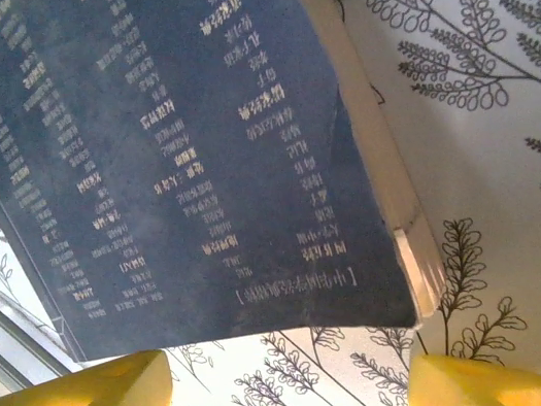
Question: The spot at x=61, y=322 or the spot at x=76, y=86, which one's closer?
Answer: The spot at x=76, y=86

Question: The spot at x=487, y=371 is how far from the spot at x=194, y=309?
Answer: Around 67 mm

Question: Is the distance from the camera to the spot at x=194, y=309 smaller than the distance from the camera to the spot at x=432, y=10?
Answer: No

